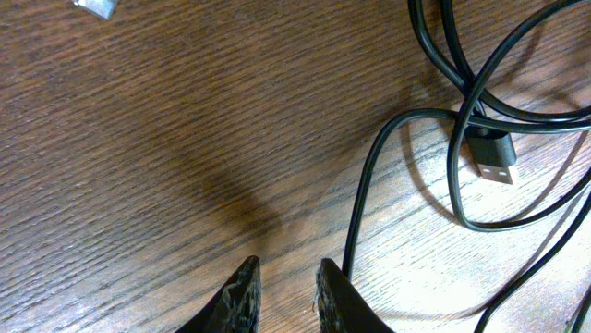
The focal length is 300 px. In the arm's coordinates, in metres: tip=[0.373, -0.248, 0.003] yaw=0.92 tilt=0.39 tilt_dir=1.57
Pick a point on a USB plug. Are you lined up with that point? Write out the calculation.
USB plug: at (488, 159)
Going straight down, the gripper lands at: (283, 254)
Gap right in the image ≈ 0.084 m
Gap up in the image ≈ 0.032 m
Image right, in the arm's axes = (cos(yaw), sin(yaw)) = (cos(0.92), sin(0.92)) = (0.606, 0.796)
Image up, in the arm's axes = (-sin(yaw), cos(yaw)) = (-0.796, 0.606)
Move = gap right × image right + gap up × image up = 0.084 × (0.606, 0.796) + 0.032 × (-0.796, 0.606) = (0.025, 0.086) m
Target = tip + move = (0.373, -0.248) + (0.025, 0.086) = (0.398, -0.162) m
Distance to move = √(0.025² + 0.086²) = 0.090 m
Lined up (within 0.02 m)? 0.090 ≥ 0.02, so no
